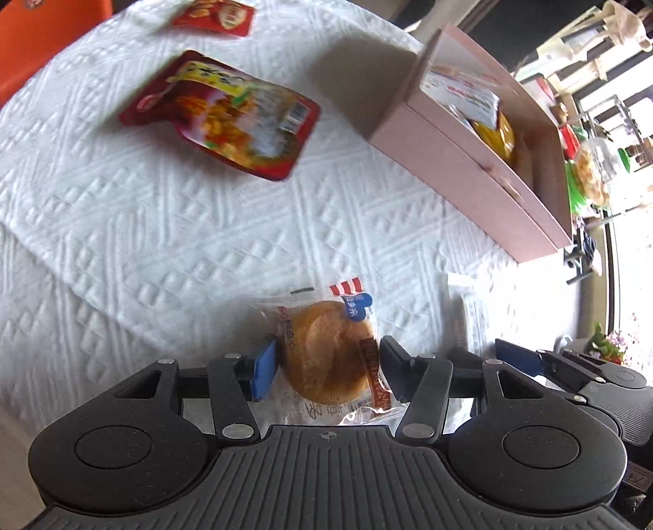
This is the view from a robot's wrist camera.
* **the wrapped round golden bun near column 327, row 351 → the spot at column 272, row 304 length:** 50 mm
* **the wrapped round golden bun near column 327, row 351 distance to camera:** 130 mm
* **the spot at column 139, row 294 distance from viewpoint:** 147 mm
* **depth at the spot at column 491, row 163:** 193 mm
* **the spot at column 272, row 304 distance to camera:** 166 mm
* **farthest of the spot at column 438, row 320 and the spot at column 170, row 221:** the spot at column 438, row 320
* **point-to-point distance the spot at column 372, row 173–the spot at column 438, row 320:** 122 mm
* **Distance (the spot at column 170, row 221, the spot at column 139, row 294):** 47 mm
